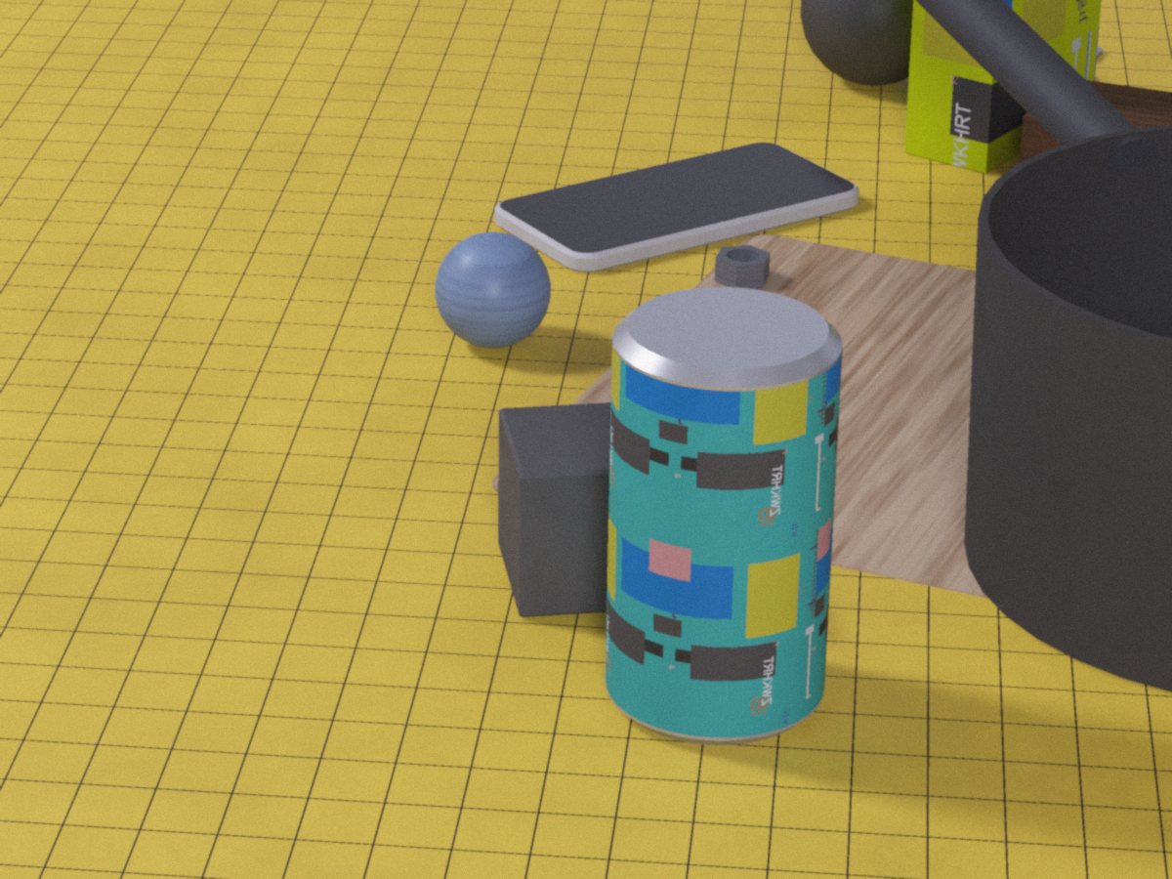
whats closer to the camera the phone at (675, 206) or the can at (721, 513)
the can
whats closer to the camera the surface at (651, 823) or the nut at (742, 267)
the surface at (651, 823)
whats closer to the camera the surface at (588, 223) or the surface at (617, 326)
the surface at (617, 326)
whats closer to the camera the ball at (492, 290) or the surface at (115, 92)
the ball at (492, 290)
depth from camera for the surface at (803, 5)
about 1.50 m
